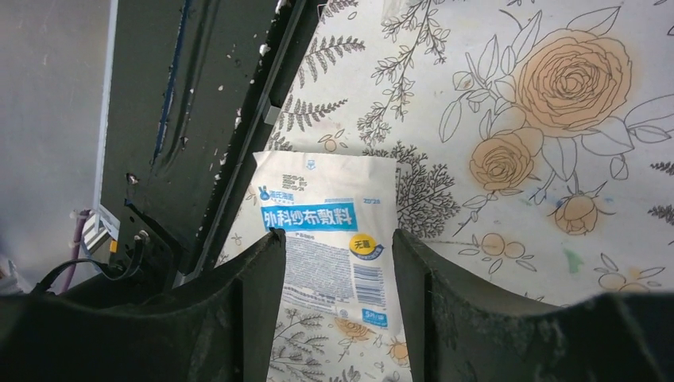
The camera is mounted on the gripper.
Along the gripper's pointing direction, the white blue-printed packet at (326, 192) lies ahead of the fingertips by 36 millimeters.
